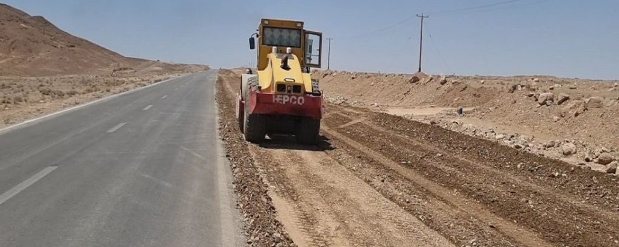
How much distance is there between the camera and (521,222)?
27.7ft

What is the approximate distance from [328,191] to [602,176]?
5304 mm

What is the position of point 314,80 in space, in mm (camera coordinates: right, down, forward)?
(146, -1157, 16583)

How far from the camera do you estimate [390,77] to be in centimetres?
4379

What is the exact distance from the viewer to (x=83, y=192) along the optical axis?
29.0 ft

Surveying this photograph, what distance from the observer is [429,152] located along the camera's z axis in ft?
48.7

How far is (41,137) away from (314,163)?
702 cm

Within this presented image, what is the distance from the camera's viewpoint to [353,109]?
93.9 ft

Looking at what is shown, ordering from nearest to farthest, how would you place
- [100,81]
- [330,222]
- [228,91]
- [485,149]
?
[330,222] → [485,149] → [228,91] → [100,81]

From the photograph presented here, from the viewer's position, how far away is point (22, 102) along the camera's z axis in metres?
29.1

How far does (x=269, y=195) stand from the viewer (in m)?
9.53

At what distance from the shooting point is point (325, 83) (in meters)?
60.4

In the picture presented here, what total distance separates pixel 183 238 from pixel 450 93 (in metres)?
26.3

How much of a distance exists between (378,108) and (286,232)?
2452 centimetres

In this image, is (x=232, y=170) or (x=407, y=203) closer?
(x=407, y=203)

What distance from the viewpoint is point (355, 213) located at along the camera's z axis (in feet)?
27.9

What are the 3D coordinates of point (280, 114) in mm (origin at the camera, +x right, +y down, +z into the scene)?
(-730, -228, 15448)

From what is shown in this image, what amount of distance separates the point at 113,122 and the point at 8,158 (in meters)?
7.94

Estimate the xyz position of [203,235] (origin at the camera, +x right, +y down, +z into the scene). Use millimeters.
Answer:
(-1226, 1296, 7028)

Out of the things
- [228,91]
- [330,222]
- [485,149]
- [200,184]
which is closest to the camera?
[330,222]

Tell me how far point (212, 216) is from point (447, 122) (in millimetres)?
16203

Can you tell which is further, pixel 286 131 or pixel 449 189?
pixel 286 131

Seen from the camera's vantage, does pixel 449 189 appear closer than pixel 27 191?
No
